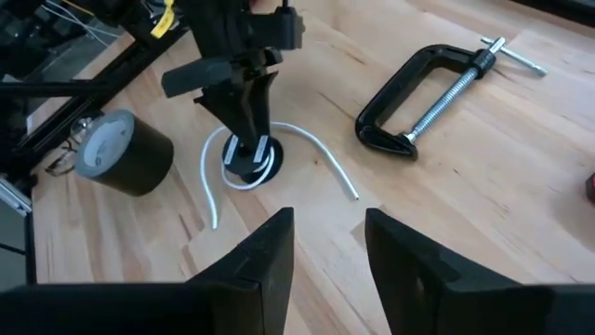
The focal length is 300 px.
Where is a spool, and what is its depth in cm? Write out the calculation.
Location: (125, 157)
Endpoints: (88, 135), (166, 174)
Size in the image = √((166 − 88)² + (174 − 135)²) = 87 px
Actual size ≈ 12.2 cm
Depth = focal length × actual size ÷ size in the image = 300 × 12.2 ÷ 87 = 42.1 cm
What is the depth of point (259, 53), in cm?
33.8
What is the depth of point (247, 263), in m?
0.064
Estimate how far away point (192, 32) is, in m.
0.291
